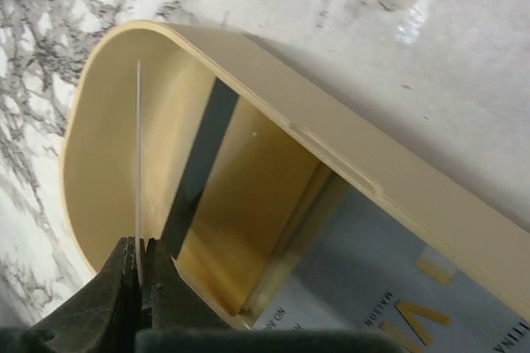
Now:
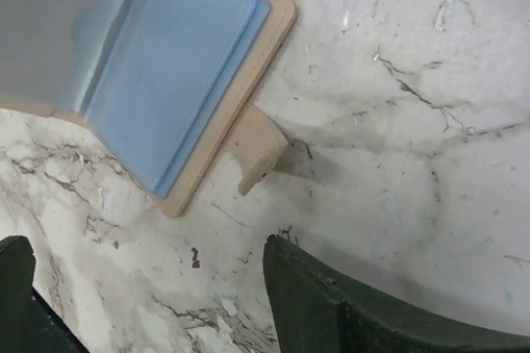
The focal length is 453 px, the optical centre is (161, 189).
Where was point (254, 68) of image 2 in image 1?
out of view
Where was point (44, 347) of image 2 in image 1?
out of view
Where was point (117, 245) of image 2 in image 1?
out of view
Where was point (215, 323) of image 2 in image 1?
out of view
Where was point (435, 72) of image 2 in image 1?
out of view
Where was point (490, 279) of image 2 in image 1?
out of view
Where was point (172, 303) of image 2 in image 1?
out of view
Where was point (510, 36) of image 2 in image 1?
out of view
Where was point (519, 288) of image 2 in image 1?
out of view
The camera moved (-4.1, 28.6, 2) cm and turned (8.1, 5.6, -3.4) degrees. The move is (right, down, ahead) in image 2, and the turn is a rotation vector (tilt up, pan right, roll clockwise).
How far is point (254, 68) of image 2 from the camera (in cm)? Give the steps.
Match in image 1: out of view, so can't triangulate
Depth ≈ 17.9 cm
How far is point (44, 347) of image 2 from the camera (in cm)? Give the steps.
Match in image 1: out of view, so can't triangulate
Depth ≈ 29.7 cm
